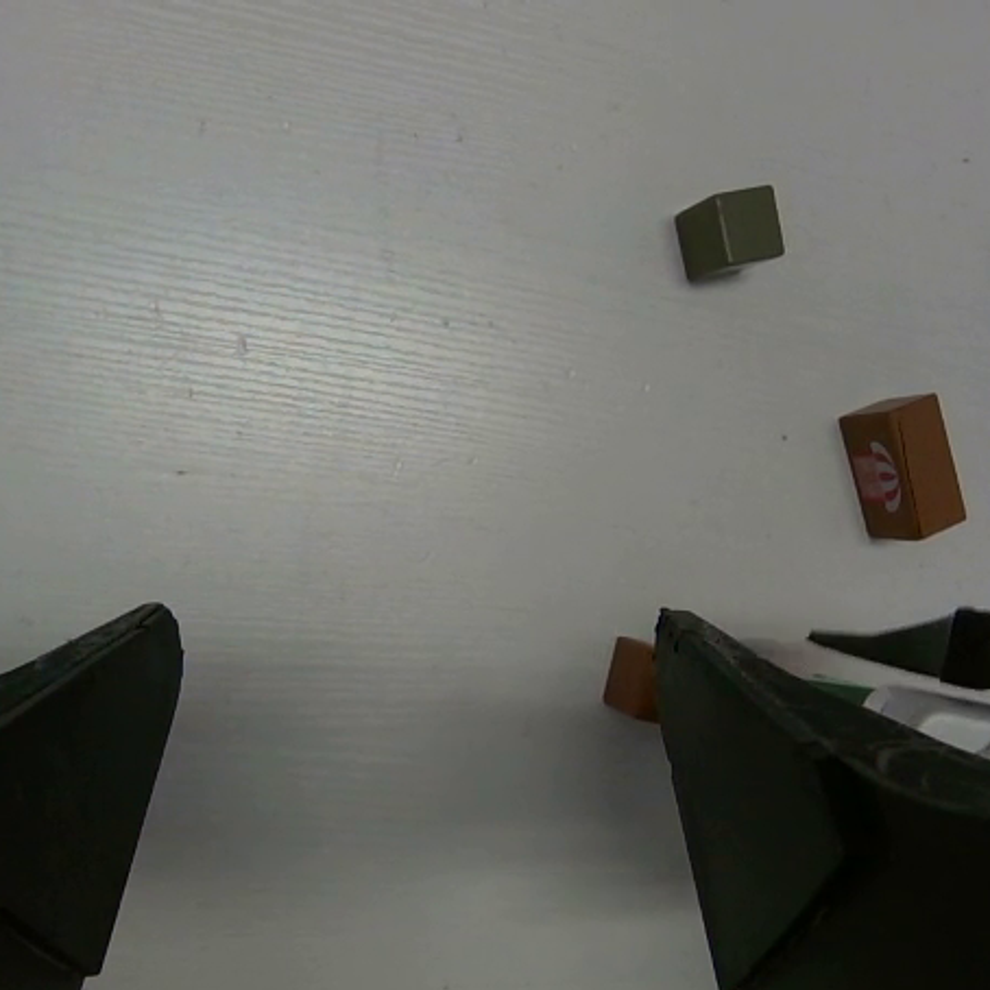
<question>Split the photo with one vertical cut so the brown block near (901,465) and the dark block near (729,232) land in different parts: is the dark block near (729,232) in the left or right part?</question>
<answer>Left.</answer>
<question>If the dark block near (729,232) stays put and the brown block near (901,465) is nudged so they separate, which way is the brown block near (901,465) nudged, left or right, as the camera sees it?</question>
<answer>Right.</answer>
